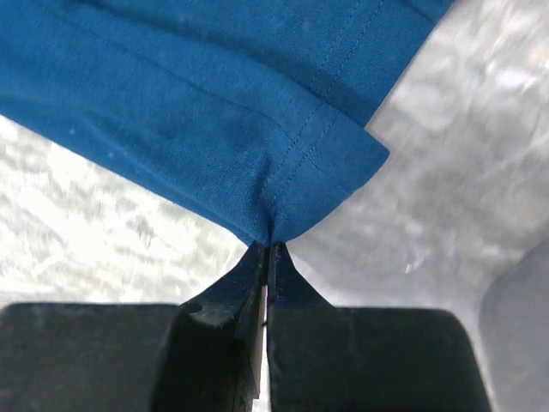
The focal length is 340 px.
- left or right of the gripper, the navy cloth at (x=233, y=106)?
A: left
B: right
- A
- How far does the hand need to go straight ahead to be even with the navy cloth?
A: 6.6 cm
B: 3.1 cm
- B
